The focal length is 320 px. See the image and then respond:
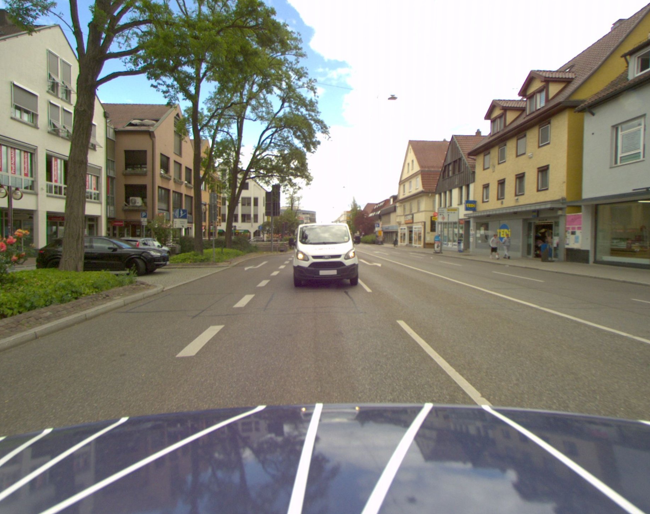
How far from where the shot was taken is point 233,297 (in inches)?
353

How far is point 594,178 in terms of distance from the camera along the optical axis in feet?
53.2

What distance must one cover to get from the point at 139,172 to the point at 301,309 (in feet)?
97.0

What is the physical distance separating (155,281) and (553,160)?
72.4 feet

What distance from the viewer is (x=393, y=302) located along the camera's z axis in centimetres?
821

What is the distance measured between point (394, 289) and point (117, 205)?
30.5m

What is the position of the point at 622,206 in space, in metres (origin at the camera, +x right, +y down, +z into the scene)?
(14.76, -2.51, 16.27)

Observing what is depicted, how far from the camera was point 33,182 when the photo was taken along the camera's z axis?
65.5 ft

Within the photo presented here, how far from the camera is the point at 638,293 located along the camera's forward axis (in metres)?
9.81

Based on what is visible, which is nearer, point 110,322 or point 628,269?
point 110,322

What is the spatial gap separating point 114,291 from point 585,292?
13.5m

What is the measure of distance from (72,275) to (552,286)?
1429cm

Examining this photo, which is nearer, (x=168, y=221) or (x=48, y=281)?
(x=48, y=281)

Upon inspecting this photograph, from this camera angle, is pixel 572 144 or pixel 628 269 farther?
pixel 572 144

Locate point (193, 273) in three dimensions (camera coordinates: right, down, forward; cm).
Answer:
(-615, 75, 1510)

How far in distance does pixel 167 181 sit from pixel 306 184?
16.3 metres

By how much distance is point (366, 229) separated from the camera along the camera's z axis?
260 feet

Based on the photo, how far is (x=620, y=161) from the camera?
15.0 m

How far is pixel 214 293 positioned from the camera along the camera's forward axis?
32.0 ft

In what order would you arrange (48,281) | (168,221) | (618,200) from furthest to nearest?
(168,221) → (618,200) → (48,281)

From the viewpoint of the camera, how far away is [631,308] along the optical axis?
25.0 feet

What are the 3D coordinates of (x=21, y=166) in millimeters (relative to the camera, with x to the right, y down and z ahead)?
(-18418, -5482, 19073)

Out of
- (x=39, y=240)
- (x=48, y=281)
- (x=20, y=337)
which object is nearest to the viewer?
(x=20, y=337)
